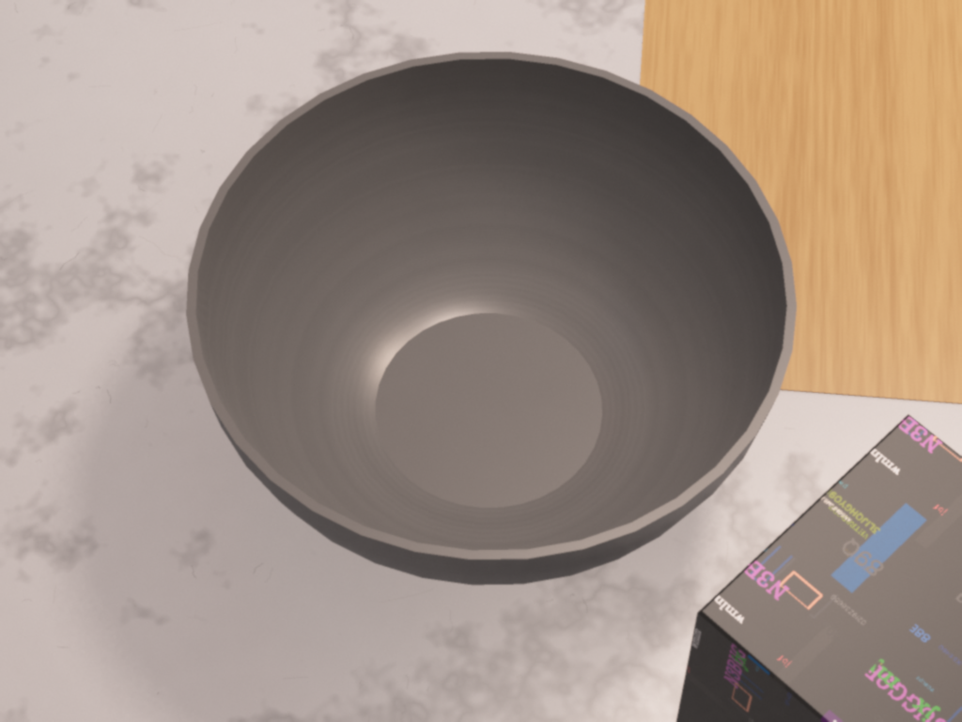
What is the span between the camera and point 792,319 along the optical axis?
73.0 centimetres

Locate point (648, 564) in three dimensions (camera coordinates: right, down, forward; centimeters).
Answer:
(5.4, 6.5, 77.0)

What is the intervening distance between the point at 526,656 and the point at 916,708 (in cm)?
24.3

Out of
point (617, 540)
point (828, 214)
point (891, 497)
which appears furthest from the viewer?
point (828, 214)

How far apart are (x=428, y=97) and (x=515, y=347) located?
3.50 inches

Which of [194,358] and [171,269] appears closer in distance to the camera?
[194,358]

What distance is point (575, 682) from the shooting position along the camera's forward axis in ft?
2.452

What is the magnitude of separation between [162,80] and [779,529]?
11.09 inches

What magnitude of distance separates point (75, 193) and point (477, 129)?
0.150 m

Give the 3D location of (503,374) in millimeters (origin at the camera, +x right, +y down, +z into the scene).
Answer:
(7, 5, 802)

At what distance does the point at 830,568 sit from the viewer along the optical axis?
541 mm

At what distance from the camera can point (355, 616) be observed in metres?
0.759

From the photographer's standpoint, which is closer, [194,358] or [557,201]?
[194,358]

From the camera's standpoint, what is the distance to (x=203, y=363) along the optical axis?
0.719 metres

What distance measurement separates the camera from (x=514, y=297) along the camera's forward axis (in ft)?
2.678

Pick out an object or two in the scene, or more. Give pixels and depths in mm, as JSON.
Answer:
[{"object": "bowl", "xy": [490, 315], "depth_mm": 814}]

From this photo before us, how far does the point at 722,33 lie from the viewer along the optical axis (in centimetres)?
88.7

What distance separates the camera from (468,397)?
31.38 inches
